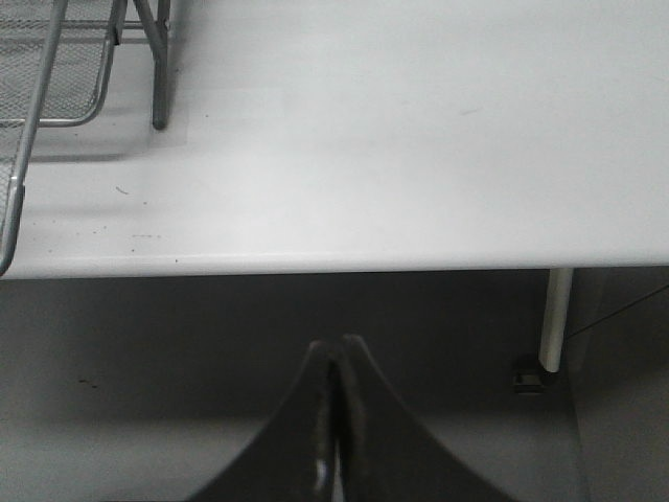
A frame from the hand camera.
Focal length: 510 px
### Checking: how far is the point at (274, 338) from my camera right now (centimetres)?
approx. 103.9 cm

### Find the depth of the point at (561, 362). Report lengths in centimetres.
approx. 98.3 cm

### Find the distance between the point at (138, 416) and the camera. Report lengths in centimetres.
approx. 100.4 cm

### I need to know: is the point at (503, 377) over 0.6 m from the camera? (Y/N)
Y

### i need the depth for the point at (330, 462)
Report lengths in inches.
approx. 2.7 in

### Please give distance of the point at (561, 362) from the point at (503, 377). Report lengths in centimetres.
approx. 11.1 cm

